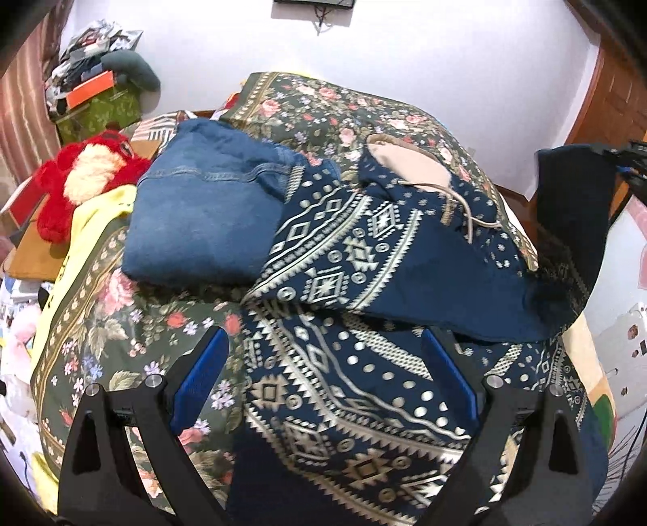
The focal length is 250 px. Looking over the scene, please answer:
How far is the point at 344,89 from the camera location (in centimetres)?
61.4

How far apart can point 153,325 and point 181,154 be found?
0.684 ft

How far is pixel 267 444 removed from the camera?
161 mm

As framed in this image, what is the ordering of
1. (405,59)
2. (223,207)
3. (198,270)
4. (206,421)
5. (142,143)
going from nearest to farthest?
(206,421), (198,270), (223,207), (142,143), (405,59)

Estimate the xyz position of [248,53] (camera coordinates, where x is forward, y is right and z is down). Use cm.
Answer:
(95.2, -41.3, -112.9)

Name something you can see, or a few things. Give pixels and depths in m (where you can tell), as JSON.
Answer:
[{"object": "yellow garment", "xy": [97, 226]}, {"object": "red plush toy", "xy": [80, 178]}, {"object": "navy hoodie", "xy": [364, 291], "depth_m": 0.223}, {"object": "floral bedspread", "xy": [104, 323]}, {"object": "beige-lined hood", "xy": [407, 162], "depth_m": 0.359}]

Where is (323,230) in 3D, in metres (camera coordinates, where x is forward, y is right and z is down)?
(0.238, -0.001, -0.029)

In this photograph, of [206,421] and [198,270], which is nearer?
[206,421]

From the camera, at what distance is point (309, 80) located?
22.00 inches

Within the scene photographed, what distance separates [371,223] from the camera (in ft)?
0.885

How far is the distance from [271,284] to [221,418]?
0.130m

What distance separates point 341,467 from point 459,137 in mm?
1852

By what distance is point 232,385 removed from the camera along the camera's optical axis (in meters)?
0.197

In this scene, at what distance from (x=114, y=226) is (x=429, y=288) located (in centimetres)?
38.8

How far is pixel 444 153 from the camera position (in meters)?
0.513

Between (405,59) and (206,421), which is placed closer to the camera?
(206,421)

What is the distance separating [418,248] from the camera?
256mm

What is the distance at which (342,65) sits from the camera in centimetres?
105.6
